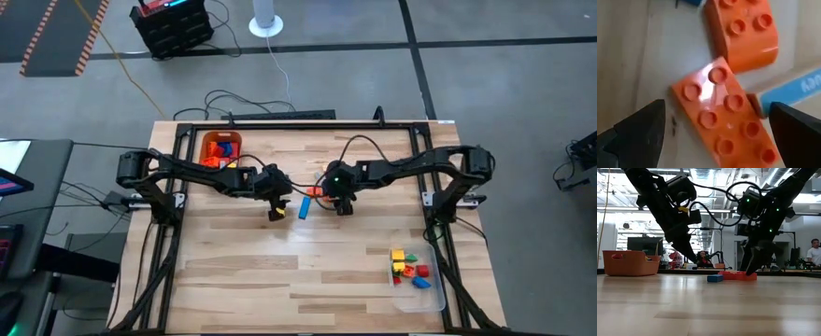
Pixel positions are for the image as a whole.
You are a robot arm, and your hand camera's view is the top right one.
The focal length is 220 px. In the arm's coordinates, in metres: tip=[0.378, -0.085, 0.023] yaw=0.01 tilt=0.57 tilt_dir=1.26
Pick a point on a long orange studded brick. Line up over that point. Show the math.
Long orange studded brick: pixel (727, 126)
Going straight down, the gripper lands at: (720, 110)
Offset right in the picture ≈ 0.004 m
Offset up in the picture ≈ -0.007 m
Picture right, in the arm's axes = (cos(yaw), sin(yaw)) = (cos(0.01), sin(0.01)) = (1.000, 0.010)
Picture up, in the arm's axes = (-sin(yaw), cos(yaw)) = (-0.010, 1.000)
Move = offset right × picture right + offset up × picture up = 0.004 × (1.000, 0.010) + (-0.007) × (-0.010, 1.000) = (0.004, -0.007) m
Goal = tip + move = (0.378, -0.085) + (0.004, -0.007) = (0.382, -0.092) m
Distance to move = √(0.004² + (-0.007)²) = 0.008 m
Already lined up (within 0.02 m)? 0.008 < 0.02, so yes
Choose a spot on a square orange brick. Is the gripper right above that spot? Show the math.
Square orange brick: pixel (742, 25)
Going straight down, the gripper lands at: (720, 110)
Offset right in the picture ≈ 0.011 m
Offset up in the picture ≈ 0.044 m
Picture right, in the arm's axes = (cos(yaw), sin(yaw)) = (cos(0.01), sin(0.01)) = (1.000, 0.010)
Picture up, in the arm's axes = (-sin(yaw), cos(yaw)) = (-0.010, 1.000)
Move = offset right × picture right + offset up × picture up = 0.011 × (1.000, 0.010) + 0.044 × (-0.010, 1.000) = (0.011, 0.044) m
Goal = tip + move = (0.378, -0.085) + (0.011, 0.044) = (0.389, -0.041) m
Distance to move = √(0.011² + 0.044²) = 0.045 m
Lined up (within 0.02 m)? 0.045 ≥ 0.02, so no
